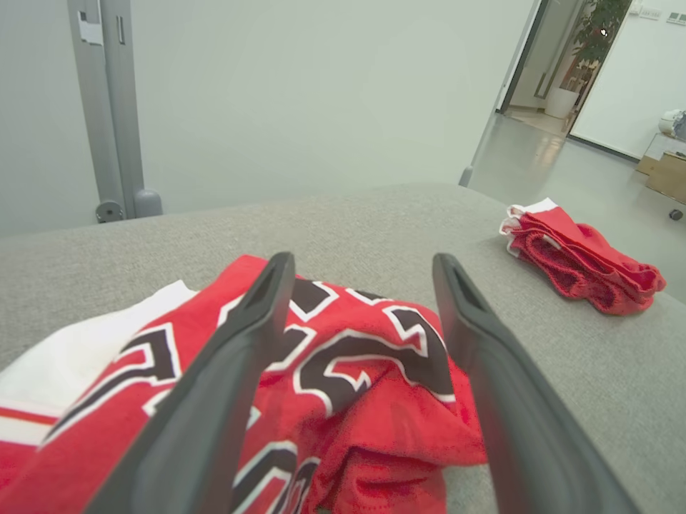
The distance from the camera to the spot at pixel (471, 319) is 8.1 cm.
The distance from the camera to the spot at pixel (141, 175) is 57.0 cm.
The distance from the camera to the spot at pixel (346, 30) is 63.5 cm.
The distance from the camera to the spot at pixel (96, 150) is 50.6 cm.
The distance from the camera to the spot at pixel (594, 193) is 246.9 cm.
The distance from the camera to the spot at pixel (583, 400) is 23.2 cm.
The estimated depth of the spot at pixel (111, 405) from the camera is 9.8 cm.
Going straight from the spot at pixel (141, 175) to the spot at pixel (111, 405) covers 56.9 cm.
